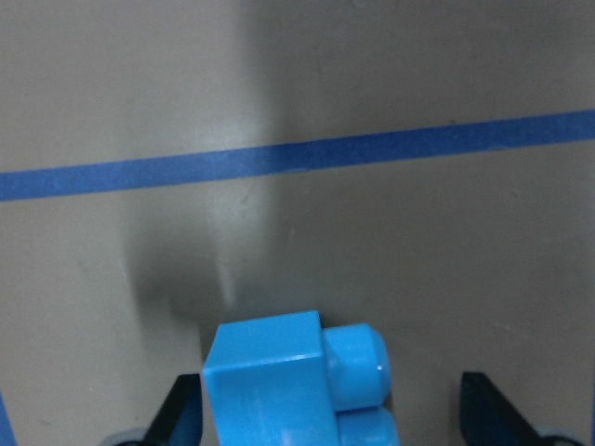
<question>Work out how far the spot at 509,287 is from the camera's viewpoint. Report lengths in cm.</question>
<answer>15.9 cm.</answer>
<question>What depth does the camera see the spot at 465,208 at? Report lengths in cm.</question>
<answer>15.2 cm.</answer>
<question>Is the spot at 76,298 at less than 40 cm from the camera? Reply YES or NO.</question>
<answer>YES.</answer>
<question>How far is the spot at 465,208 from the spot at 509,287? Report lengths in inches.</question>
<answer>1.4 in.</answer>
